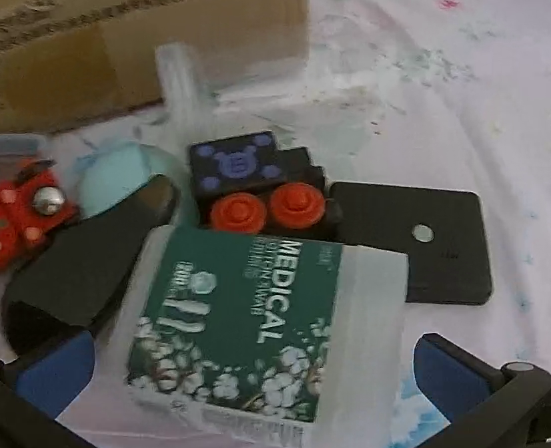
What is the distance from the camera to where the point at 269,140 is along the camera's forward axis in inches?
7.78

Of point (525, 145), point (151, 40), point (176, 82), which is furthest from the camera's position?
point (525, 145)

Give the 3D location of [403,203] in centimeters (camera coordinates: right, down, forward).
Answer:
(5.3, -0.8, 20.2)

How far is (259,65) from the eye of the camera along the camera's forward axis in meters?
0.242

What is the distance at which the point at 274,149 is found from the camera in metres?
0.194

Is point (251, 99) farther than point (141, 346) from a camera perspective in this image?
Yes

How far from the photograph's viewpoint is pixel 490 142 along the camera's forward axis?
234 millimetres

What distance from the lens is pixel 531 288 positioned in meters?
0.189

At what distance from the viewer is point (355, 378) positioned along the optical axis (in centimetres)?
12.7

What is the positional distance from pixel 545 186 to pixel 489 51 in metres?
0.107

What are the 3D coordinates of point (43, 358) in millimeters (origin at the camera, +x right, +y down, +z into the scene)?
(-53, 31, 103)

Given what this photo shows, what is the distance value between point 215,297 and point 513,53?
25.2 centimetres

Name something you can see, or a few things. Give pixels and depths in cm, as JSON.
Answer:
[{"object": "green MEDICAL tub", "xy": [265, 329], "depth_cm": 13.7}]

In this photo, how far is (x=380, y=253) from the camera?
15.1 cm

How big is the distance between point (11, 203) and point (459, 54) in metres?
0.254

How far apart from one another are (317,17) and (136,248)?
20.4cm

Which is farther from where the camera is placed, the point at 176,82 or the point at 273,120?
the point at 273,120

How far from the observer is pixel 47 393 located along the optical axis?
102 millimetres
